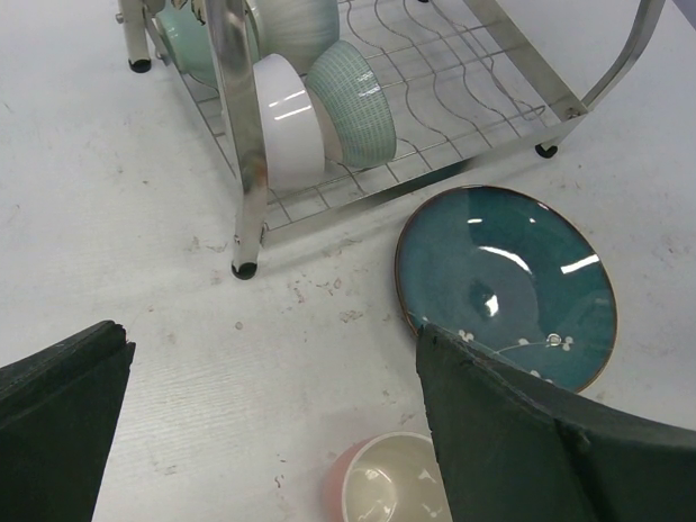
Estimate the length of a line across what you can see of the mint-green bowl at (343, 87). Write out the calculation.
Physical size: about 10.3 cm
Edges: (332, 45), (368, 167)
Size in the image = sqrt((368 - 332)^2 + (167 - 45)^2) = 127 px
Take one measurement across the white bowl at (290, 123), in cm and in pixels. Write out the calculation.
Physical size: about 9.9 cm
Edges: (281, 56), (299, 188)
Size in the image = sqrt((299 - 281)^2 + (188 - 56)^2) = 133 px
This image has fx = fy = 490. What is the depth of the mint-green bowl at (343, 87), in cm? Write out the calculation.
Distance from the camera = focal length * physical size / size in the image = 490 * 10.3 / 127 = 39.7 cm
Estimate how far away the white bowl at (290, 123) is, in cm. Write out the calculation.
Distance from the camera = focal length * physical size / size in the image = 490 * 9.9 / 133 = 36.5 cm
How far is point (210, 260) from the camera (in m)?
0.44
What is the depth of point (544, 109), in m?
0.58
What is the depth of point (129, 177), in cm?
46.7
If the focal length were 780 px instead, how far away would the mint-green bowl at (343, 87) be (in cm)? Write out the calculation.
Distance from the camera = focal length * physical size / size in the image = 780 * 10.3 / 127 = 63.3 cm
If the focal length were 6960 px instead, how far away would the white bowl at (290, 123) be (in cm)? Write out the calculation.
Distance from the camera = focal length * physical size / size in the image = 6960 * 9.9 / 133 = 518.1 cm
